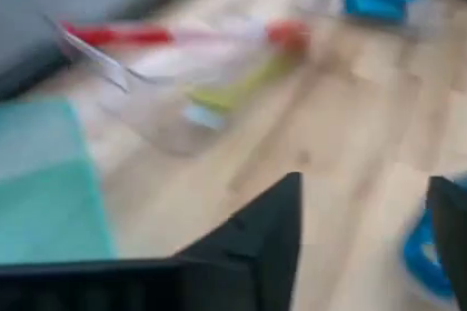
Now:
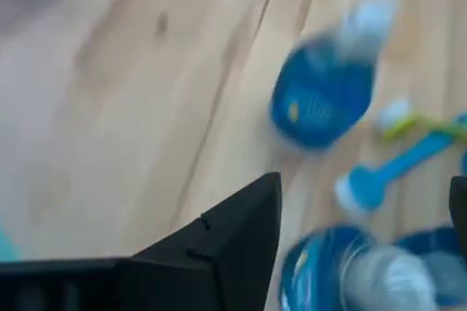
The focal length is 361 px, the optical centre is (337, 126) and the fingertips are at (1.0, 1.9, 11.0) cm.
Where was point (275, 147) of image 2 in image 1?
[405, 291]
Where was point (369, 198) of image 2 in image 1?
out of view
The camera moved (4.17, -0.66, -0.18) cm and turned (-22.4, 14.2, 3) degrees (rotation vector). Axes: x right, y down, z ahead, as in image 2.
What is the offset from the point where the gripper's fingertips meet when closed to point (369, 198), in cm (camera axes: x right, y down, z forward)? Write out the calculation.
Match in image 1: out of view, so can't triangulate
Depth ≈ 32.6 cm
Right of the camera = (x - centre x) * depth / focal length = (369 - 337) * 32.6 / 361 = 2.9 cm
Down from the camera = (y - centre y) * depth / focal length = (198 - 126) * 32.6 / 361 = 6.5 cm
Offset = (right, down, depth) - fingertips = (2.9, 6.5, 32.6) - (1.0, 1.9, 11.0) = (1.9, 4.6, 21.6) cm
Would closing now pinch that exact spot? no
